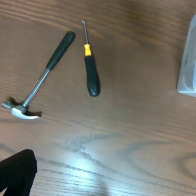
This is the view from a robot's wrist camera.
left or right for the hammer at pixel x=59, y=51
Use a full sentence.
In the photo, the hammer at pixel x=59, y=51 is found to the left of the gripper.
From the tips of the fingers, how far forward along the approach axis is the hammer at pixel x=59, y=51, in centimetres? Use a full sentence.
The hammer at pixel x=59, y=51 lies ahead of the gripper tips, along the gripper axis, by 26.5 cm.
